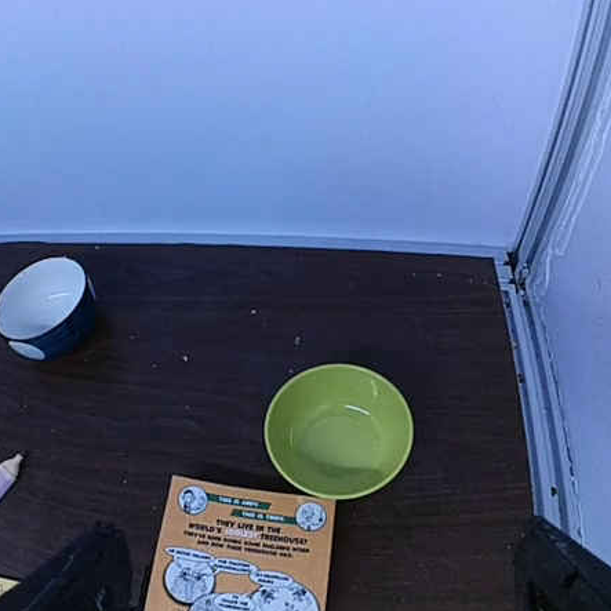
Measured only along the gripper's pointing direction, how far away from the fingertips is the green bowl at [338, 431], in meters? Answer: Around 0.247 m.
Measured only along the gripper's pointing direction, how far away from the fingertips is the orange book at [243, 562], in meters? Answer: Around 0.141 m.
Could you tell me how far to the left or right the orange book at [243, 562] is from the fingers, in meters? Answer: Left by 0.052 m.
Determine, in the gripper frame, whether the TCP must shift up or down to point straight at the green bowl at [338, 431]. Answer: Down.
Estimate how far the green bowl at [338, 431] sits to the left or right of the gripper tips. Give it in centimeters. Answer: Right by 2.0 cm.
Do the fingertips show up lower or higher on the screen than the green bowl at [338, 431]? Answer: Lower.
